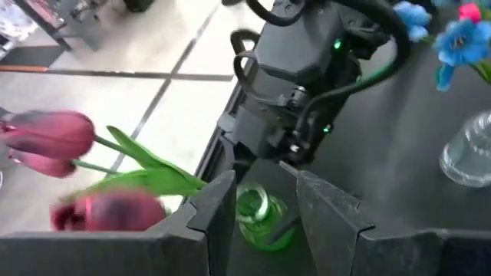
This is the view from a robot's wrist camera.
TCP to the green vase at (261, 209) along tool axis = 15 cm
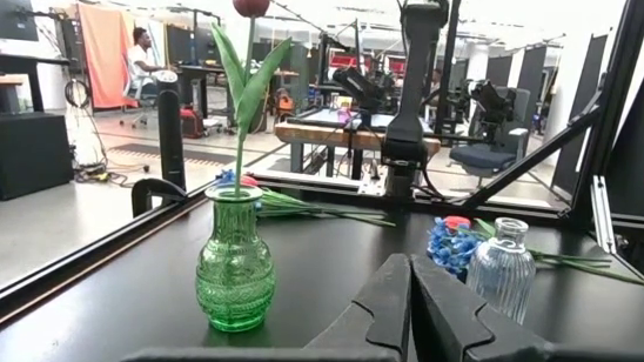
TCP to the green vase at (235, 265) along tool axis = 21 cm
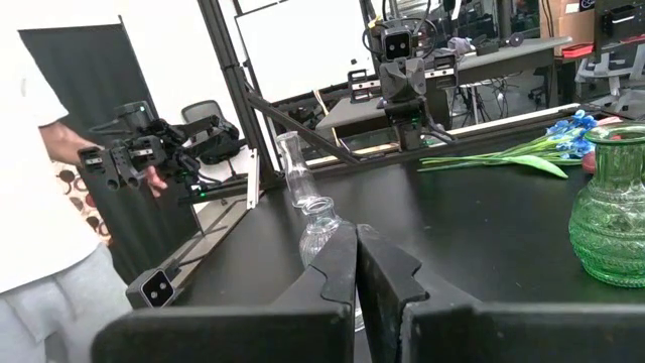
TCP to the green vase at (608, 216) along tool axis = 15 cm
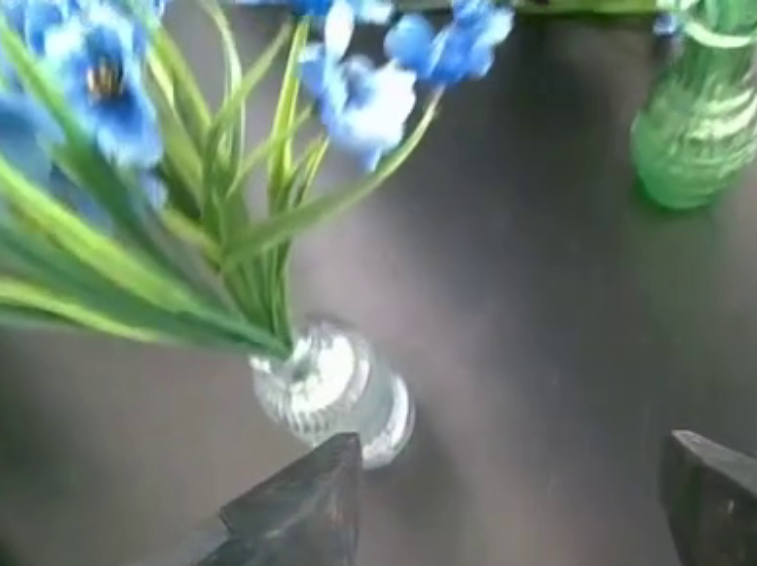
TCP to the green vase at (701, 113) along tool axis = 26 cm
